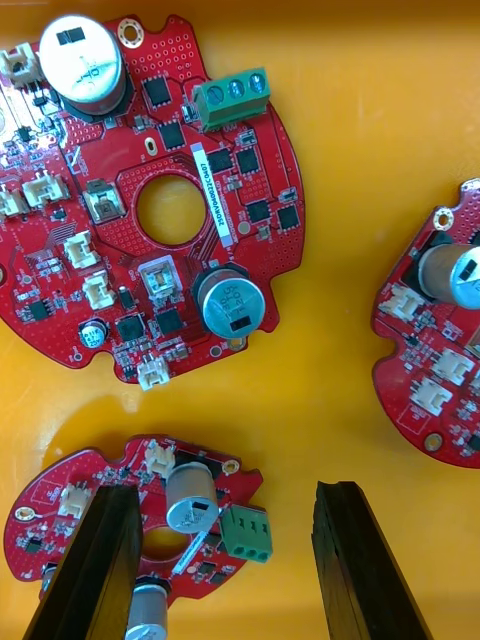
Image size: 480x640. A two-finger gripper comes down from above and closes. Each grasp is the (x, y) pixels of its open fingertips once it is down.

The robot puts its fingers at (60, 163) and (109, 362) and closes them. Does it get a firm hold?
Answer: No

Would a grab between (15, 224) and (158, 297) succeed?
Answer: No

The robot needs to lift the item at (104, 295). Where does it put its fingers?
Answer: [[39, 286], [144, 252]]

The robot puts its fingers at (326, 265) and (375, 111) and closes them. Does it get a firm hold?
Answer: No

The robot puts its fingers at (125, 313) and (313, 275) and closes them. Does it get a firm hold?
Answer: Yes

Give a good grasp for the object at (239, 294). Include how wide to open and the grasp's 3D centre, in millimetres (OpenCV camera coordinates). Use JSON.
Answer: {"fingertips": [[171, 340], [278, 253]], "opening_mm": 38, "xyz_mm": [-1, -4, 110]}

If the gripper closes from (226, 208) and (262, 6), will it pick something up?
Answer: Yes

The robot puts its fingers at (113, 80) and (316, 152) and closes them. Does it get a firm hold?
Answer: No

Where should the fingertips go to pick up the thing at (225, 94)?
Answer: [[205, 33], [246, 168]]

